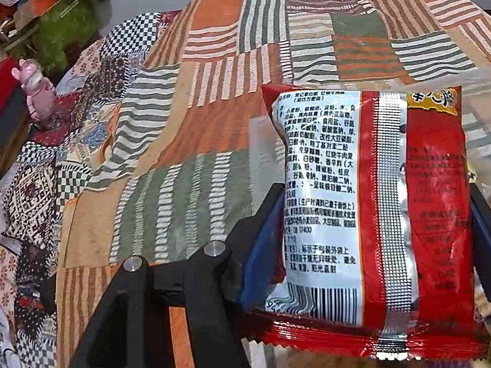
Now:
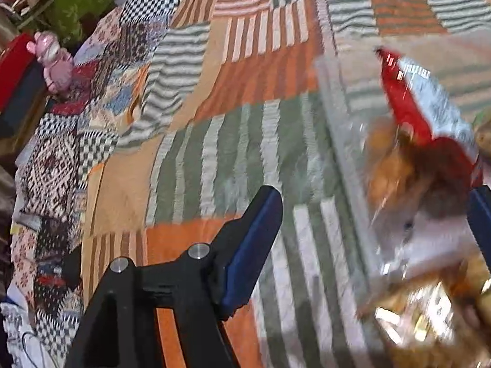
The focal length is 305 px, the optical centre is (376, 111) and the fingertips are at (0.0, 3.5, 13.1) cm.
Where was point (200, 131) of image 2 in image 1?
[160, 177]
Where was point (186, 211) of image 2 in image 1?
[144, 254]
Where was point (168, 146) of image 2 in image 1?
[132, 189]
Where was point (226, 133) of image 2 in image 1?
[182, 182]
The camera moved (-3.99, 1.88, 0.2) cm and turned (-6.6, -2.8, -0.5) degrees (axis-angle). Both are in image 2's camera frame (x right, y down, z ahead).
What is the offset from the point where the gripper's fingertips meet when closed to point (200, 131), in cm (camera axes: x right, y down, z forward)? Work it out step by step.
In image 1: (160, 177)
Lens distortion: too large to triangulate
Estimated depth ≈ 27.7 cm
Right of the camera ≈ -18.1 cm
Down from the camera ≈ 2.0 cm
From the fingertips = (right, down, depth) - fingertips = (-18.1, 2.0, 27.7) - (0.0, 3.5, 13.1) = (-18.1, -1.5, 14.6) cm
Between the fingers? no
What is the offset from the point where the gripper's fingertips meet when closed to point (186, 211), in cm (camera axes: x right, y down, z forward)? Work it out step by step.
In image 1: (144, 254)
Lens distortion: too large to triangulate
Estimated depth ≈ 22.0 cm
Right of the camera ≈ -16.7 cm
Down from the camera ≈ 8.8 cm
From the fingertips = (right, down, depth) - fingertips = (-16.7, 8.8, 22.0) - (0.0, 3.5, 13.1) = (-16.7, 5.3, 8.9) cm
Between the fingers? no
